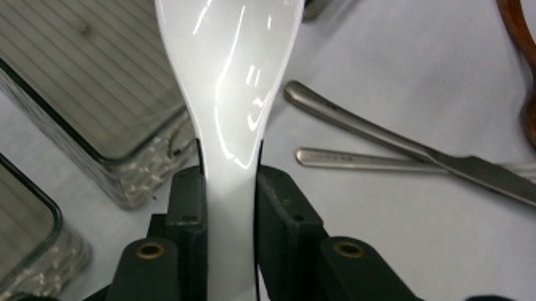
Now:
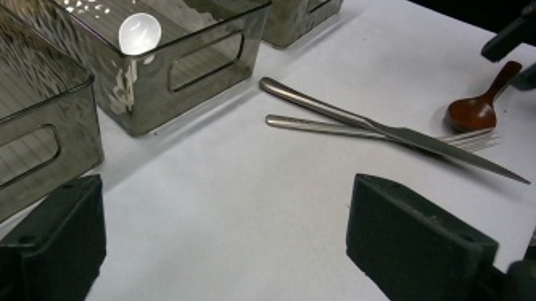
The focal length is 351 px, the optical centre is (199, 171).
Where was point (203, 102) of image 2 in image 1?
hidden
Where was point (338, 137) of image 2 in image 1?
[390, 175]
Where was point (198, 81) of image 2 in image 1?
hidden
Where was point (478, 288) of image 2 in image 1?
on the gripper
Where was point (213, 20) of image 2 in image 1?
out of view
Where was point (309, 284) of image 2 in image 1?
out of view
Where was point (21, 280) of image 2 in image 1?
on the gripper
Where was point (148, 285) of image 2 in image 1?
out of view
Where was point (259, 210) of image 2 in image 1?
out of view
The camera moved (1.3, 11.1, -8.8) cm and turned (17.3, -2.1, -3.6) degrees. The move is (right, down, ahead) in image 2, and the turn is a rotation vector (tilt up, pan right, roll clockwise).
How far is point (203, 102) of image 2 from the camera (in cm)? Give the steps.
Same point in image 1: hidden, so can't triangulate
Estimated depth ≈ 32.3 cm
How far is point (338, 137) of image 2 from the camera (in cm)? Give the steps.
Same point in image 1: (390, 175)
Lens distortion: small
With the camera's turn undone = (390, 175) rotated by (-17.3, 2.1, 3.6) degrees = (415, 300)
Parallax in y = 300 - 137 = 163 px
Pixels from centre = 300 - 171 = 129 px
Depth = (focal length * move down - pixels from centre * move ahead) / parallax = (351 * 11.1 - 129 * (-8.8)) / 163 = (3896.1 - (-1135.2)) / 163 = 5031.3 / 163 = 30.9 cm
